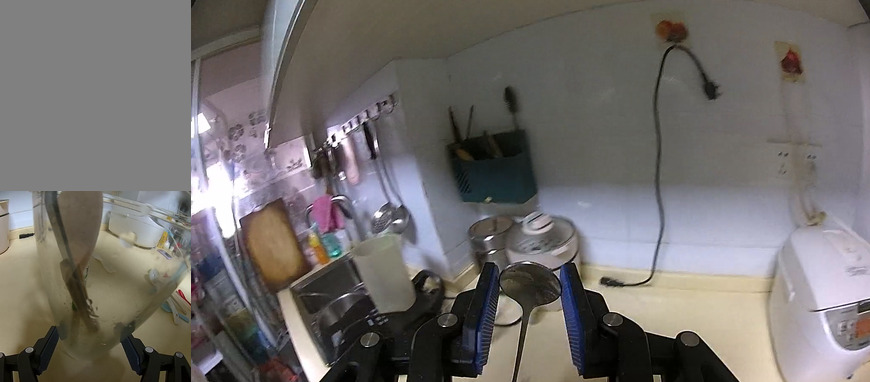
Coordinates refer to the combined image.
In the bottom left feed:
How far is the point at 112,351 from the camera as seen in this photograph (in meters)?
0.122

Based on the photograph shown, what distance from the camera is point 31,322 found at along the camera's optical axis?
13.2 centimetres

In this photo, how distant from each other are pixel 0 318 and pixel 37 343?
109mm

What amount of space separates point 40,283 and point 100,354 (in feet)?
0.528

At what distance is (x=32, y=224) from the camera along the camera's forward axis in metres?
0.385

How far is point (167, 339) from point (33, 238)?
51.7cm

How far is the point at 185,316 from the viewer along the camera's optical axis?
0.638 feet

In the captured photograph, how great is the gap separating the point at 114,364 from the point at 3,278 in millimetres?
265

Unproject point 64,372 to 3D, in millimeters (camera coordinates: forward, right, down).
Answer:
(92, -33, 93)

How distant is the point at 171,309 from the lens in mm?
203

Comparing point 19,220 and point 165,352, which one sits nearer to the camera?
point 165,352

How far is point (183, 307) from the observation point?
21.6 cm

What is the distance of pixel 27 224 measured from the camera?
1.216 feet

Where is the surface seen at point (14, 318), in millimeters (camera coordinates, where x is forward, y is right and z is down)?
(128, -120, 45)

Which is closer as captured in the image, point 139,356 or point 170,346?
point 139,356

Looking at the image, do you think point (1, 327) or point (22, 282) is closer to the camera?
point (1, 327)

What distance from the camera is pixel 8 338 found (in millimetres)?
103
